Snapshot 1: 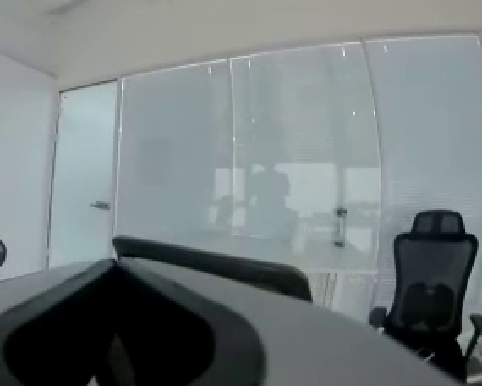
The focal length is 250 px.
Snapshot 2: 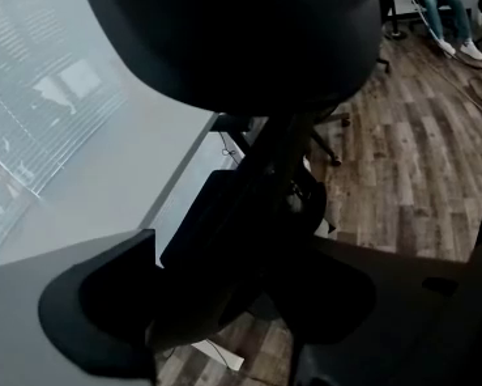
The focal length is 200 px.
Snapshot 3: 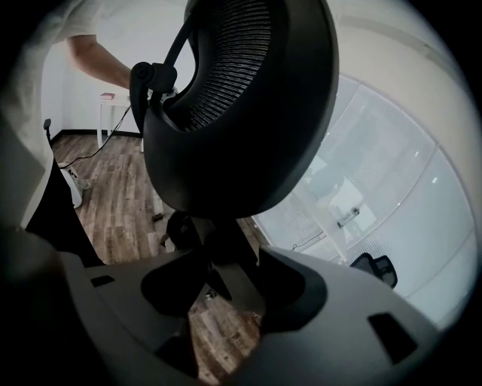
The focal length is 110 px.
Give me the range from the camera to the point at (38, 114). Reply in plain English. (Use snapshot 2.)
From where the picture was taken, the point at (38, 114) is about 0.5 m away.
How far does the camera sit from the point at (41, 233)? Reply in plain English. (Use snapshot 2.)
The point at (41, 233) lies at roughly 0.5 m from the camera.
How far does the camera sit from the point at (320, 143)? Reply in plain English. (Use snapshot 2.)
The point at (320, 143) lies at roughly 1.2 m from the camera.
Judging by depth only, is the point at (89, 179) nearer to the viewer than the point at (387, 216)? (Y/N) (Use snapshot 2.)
Y.
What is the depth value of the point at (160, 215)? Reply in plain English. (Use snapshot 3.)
The point at (160, 215) has a depth from the camera of 1.0 m.
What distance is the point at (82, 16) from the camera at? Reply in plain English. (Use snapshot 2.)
Along the camera's viewing axis, the point at (82, 16) is 0.5 m out.
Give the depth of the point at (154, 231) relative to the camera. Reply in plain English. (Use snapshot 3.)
The point at (154, 231) is at a depth of 0.9 m.
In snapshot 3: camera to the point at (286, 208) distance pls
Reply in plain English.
Along the camera's viewing axis, the point at (286, 208) is 1.4 m out.
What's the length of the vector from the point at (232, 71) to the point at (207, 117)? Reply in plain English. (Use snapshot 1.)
Measured point to point, the point at (232, 71) and the point at (207, 117) are 0.5 m apart.
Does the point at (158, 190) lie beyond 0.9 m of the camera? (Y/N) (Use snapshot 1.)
Y.
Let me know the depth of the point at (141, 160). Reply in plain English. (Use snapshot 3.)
The point at (141, 160) lies at roughly 1.4 m from the camera.
